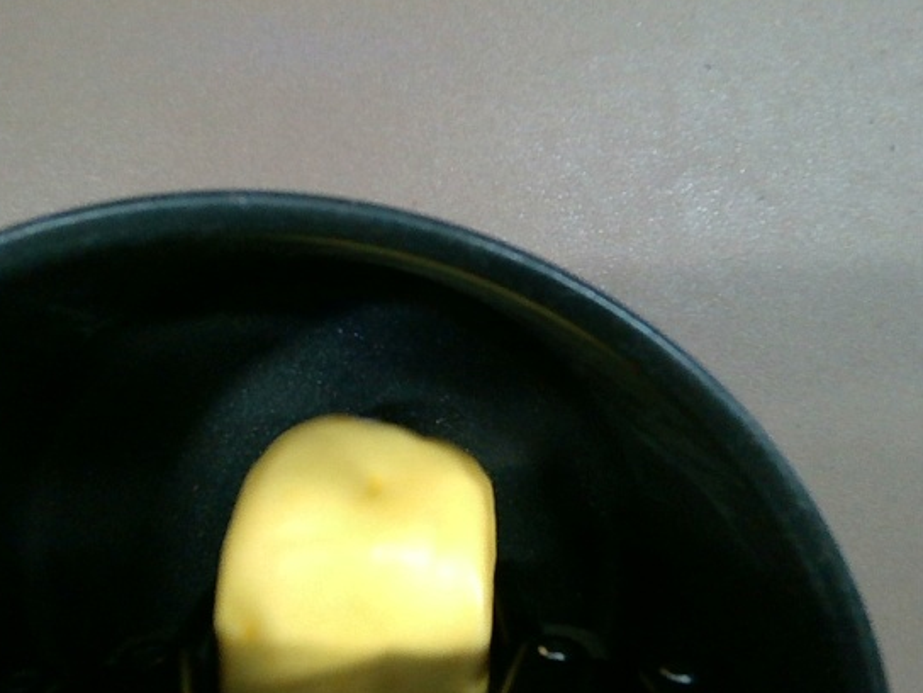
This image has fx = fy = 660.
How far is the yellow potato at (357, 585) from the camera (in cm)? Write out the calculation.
True span ≈ 5.1 cm
Edge pixels: (216, 585), (492, 585)
Span in pixels = 492 - 216 = 276 px
Depth = focal length · true span / span in pixels = 660 · 5.1 / 276 = 12.2 cm
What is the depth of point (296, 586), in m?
0.116
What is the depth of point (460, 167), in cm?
16.3
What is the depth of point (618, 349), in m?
0.097
